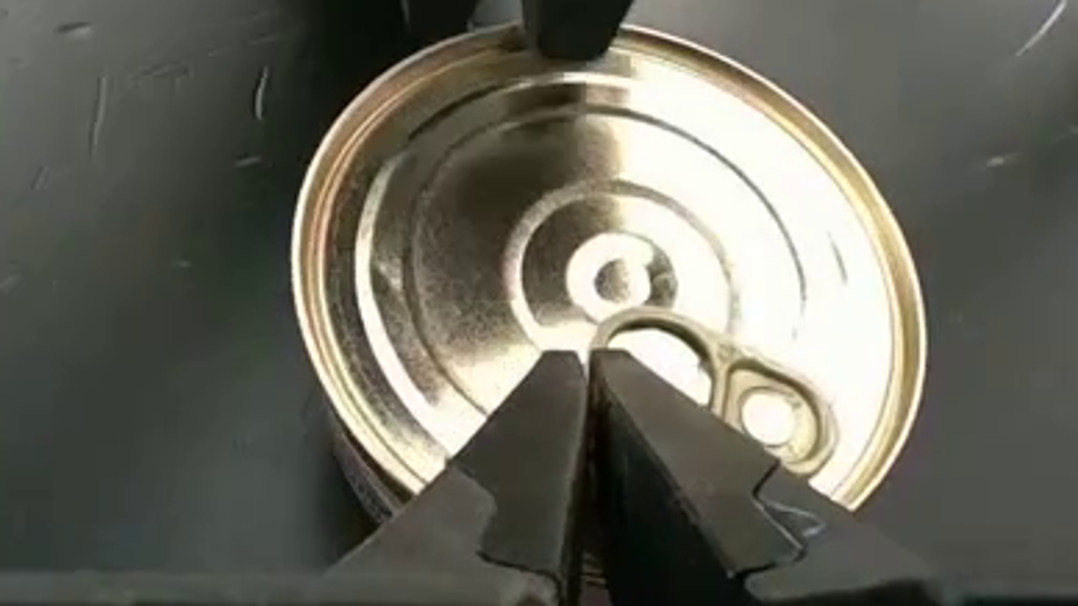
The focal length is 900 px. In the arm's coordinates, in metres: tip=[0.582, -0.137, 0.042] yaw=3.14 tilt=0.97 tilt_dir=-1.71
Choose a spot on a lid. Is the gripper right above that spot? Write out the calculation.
Lid: at (557, 207)
Going straight down, the gripper lands at: (533, 479)
Error right in the picture ≈ -0.003 m
Error up in the picture ≈ 0.026 m
Picture right, in the arm's axes = (cos(yaw), sin(yaw)) = (cos(3.14), sin(3.14)) = (-1.000, 0.002)
Picture up, in the arm's axes = (-sin(yaw), cos(yaw)) = (-0.002, -1.000)
Move = error right · picture right + error up · picture up = -0.003 · (-1.000, 0.002) + 0.026 · (-0.002, -1.000) = (0.003, -0.026) m
New position = tip + move = (0.582, -0.137) + (0.003, -0.026) = (0.585, -0.163) m
Length of the move = √(0.003² + (-0.026)²) = 0.026 m
Lined up (within 0.02 m)? 0.026 ≥ 0.02, so no
